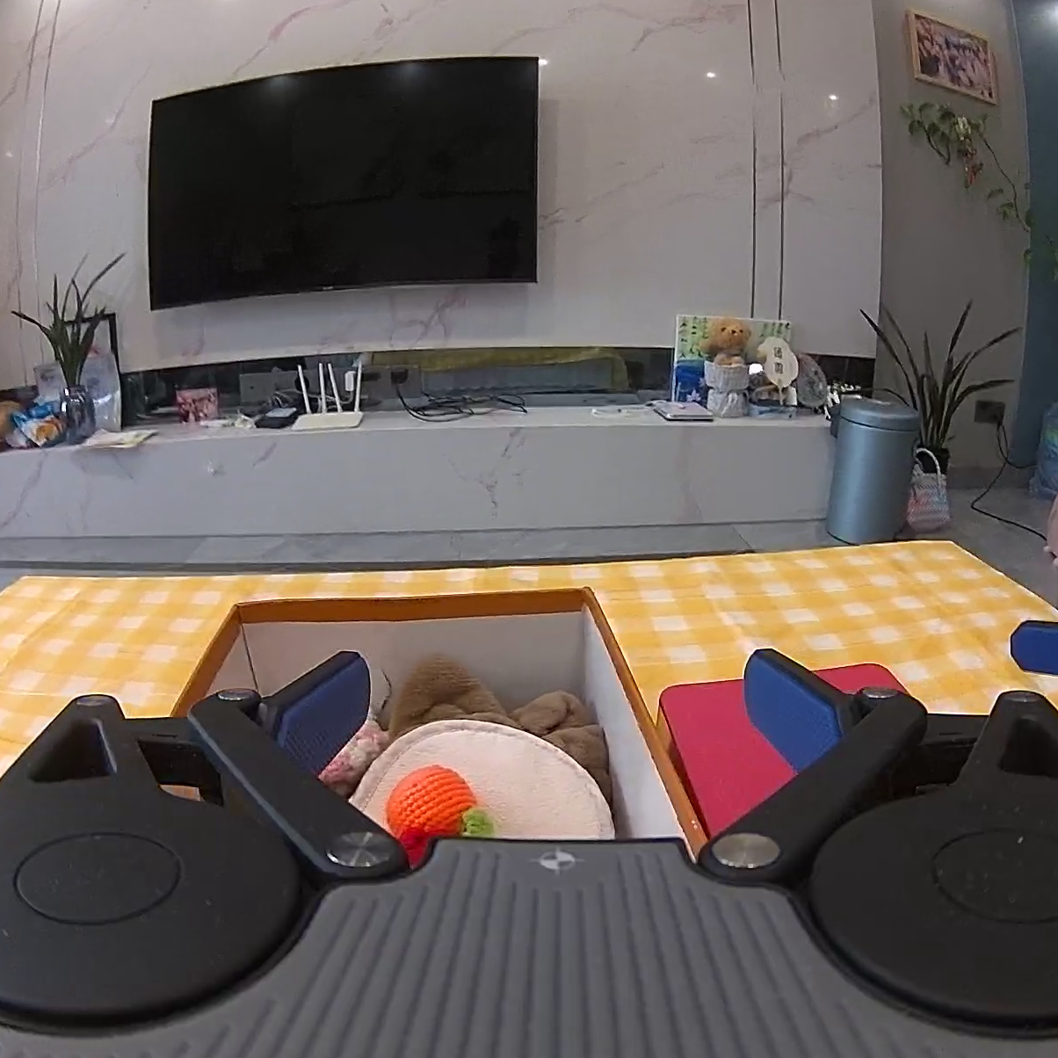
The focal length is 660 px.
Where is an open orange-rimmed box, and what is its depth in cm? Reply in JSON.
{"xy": [413, 605], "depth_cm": 36.7}
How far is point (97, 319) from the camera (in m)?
1.721
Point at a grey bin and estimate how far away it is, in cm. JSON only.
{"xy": [870, 468], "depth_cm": 171.0}
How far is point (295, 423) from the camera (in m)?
1.805
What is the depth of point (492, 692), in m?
0.387
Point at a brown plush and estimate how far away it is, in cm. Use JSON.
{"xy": [465, 690], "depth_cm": 36.9}
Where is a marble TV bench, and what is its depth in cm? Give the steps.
Pixel: (377, 468)
Edge pixels: (383, 412), (386, 532)
Apparent size = √((386 - 383)² + (532 - 412)²) = 120 px
True size ≈ 34.7 cm
Depth = focal length · true size / apparent size = 660 · 34.7 / 120 = 190.9 cm
